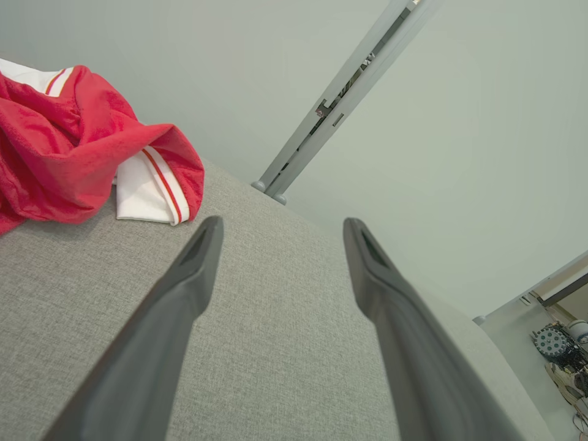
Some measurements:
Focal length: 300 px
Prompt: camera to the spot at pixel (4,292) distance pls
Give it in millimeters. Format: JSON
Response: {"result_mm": 164}

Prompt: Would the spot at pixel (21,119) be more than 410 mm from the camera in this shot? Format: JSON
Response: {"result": false}

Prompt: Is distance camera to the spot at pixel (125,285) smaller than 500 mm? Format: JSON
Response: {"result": true}

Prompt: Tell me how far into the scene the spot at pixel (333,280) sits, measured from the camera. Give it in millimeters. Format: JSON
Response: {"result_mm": 401}

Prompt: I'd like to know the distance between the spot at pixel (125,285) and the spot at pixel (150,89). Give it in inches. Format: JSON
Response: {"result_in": 23.0}

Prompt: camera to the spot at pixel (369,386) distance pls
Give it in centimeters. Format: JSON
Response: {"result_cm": 30.3}

